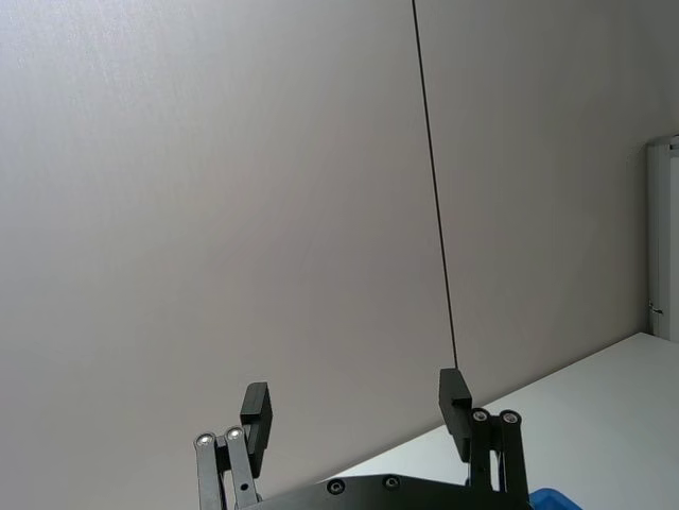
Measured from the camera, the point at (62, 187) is 420 millimetres away.
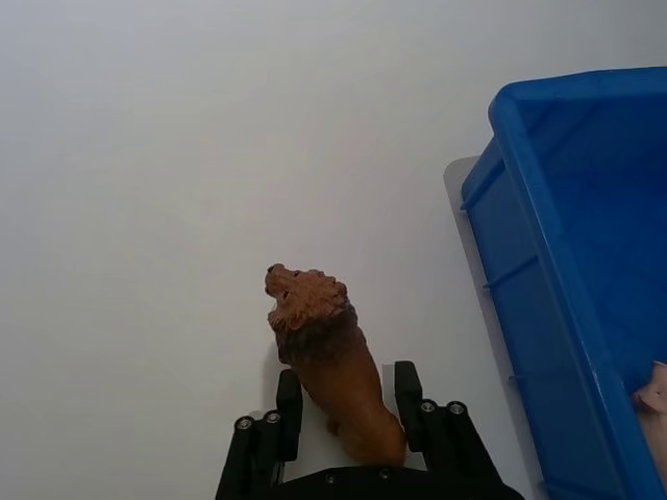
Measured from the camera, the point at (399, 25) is 287 millimetres away.
